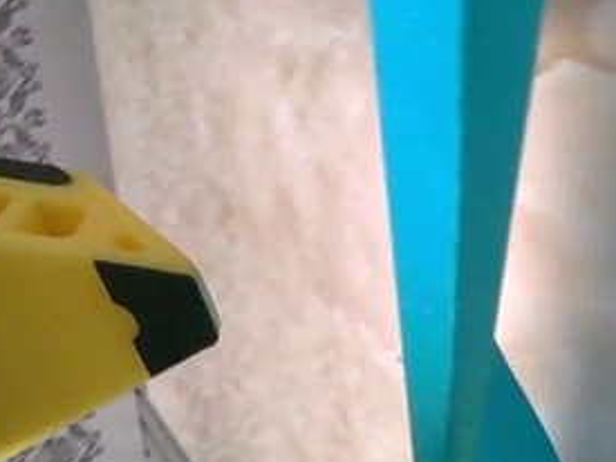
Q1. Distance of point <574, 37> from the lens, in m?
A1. About 0.168 meters

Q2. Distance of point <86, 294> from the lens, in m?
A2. About 0.148 meters

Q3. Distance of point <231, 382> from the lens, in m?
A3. About 0.467 meters

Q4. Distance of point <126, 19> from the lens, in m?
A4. About 0.533 meters

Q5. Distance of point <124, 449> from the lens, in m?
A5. About 0.758 meters

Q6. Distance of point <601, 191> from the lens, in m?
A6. About 0.169 meters

